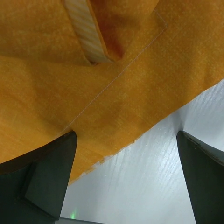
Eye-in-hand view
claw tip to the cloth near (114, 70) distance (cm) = 5.8
